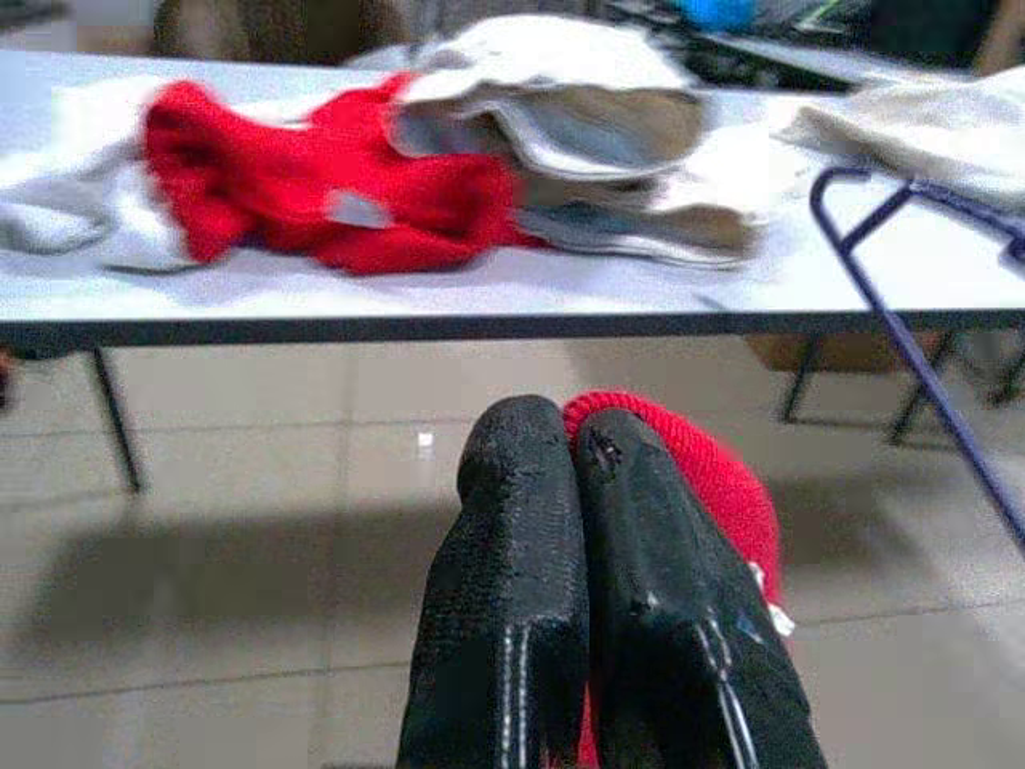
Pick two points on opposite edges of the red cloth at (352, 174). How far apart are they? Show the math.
Physical span: about 18.2 cm
Edge pixels: (158, 181), (507, 170)
Apparent span = sqrt((507 - 158)^2 + (181 - 170)^2) = 349 px
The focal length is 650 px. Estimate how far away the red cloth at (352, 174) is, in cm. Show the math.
Distance = focal length * physical span / apparent span = 650 * 18.2 / 349 = 33.9 cm
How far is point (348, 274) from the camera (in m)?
0.347
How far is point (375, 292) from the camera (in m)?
0.335
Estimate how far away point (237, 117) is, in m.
0.348
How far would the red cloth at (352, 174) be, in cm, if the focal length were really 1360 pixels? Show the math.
Distance = focal length * physical span / apparent span = 1360 * 18.2 / 349 = 70.9 cm
